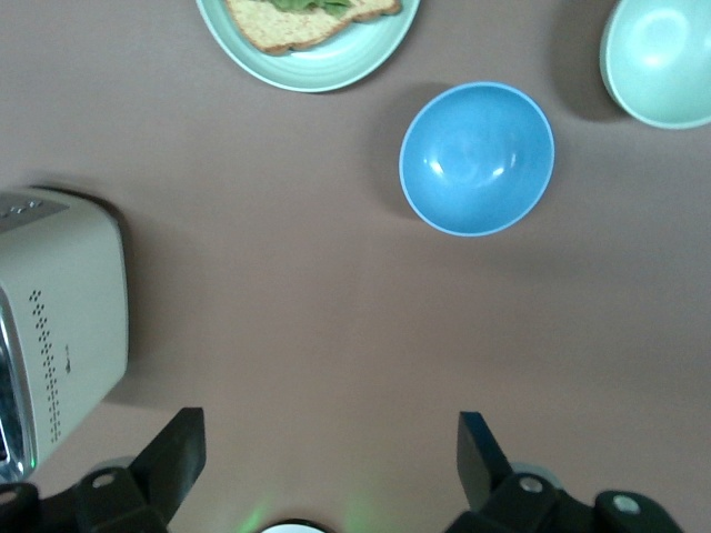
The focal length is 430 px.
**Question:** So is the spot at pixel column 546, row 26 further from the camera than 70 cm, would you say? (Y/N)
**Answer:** N.

